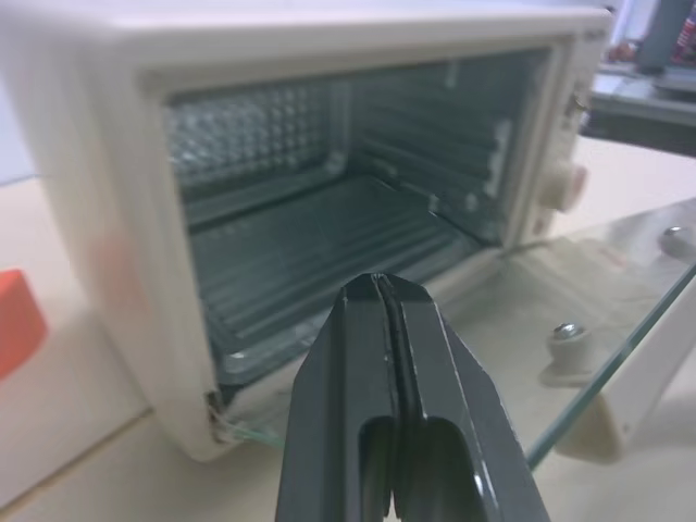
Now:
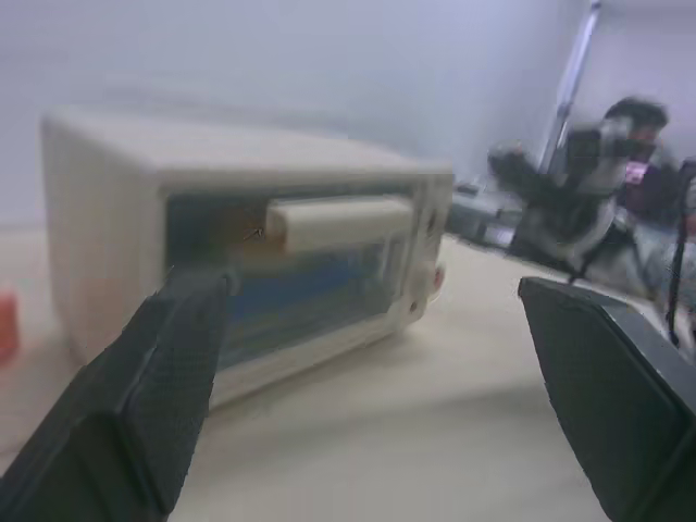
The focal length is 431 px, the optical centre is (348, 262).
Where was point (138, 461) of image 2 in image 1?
on the gripper
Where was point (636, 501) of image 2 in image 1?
on the gripper
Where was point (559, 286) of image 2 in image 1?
on the gripper
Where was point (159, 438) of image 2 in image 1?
on the gripper
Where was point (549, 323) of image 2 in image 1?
on the gripper
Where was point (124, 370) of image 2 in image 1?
on the gripper
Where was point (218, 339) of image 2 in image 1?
on the gripper
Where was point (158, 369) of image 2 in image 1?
on the gripper
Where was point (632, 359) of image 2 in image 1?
on the gripper
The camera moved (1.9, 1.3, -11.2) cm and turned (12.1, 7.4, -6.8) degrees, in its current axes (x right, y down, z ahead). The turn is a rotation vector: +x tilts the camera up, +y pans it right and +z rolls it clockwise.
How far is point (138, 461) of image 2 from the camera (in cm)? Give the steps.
Same point in image 1: it moves with the camera, so can't triangulate
Depth ≈ 6.1 cm
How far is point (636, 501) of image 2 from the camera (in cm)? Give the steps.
Same point in image 1: it moves with the camera, so can't triangulate
Depth ≈ 6.5 cm
